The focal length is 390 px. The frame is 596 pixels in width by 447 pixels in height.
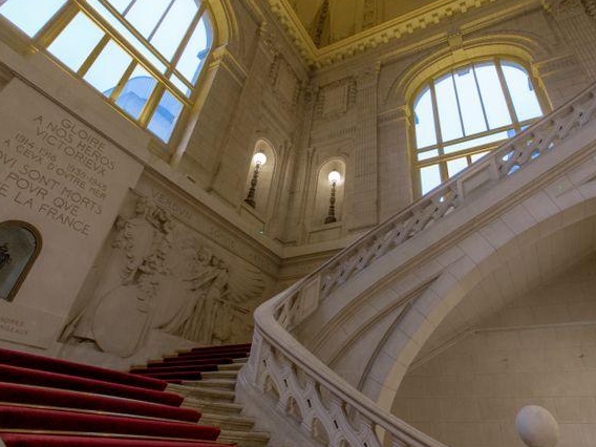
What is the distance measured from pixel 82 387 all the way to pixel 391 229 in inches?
137

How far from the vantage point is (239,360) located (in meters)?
5.10

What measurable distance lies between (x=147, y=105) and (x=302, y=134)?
453cm

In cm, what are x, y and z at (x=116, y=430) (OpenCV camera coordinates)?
(-102, 119, 259)

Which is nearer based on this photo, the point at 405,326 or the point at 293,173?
the point at 405,326

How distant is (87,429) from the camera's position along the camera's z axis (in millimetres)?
2431

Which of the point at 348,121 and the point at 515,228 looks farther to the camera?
the point at 348,121

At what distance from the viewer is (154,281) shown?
21.4ft

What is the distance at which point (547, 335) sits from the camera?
5634mm

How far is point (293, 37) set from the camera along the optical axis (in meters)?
11.3

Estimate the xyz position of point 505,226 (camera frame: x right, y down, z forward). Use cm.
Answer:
(239, 2, 420)

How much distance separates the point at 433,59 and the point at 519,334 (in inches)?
292

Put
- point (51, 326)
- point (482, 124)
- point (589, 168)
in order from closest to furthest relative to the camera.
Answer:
point (589, 168), point (51, 326), point (482, 124)

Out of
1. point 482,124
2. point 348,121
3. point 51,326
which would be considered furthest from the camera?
point 348,121

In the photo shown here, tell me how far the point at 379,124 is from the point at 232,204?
4.34 metres

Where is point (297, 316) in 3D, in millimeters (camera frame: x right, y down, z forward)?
(47, 1053, 4749)

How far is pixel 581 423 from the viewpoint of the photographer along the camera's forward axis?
5.01 meters

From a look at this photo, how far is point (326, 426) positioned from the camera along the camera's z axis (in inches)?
117

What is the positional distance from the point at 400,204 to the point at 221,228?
3806mm

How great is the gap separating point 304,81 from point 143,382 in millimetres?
9924

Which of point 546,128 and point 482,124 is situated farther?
point 482,124

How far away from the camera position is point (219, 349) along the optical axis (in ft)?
19.6

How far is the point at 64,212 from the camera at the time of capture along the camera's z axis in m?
5.69
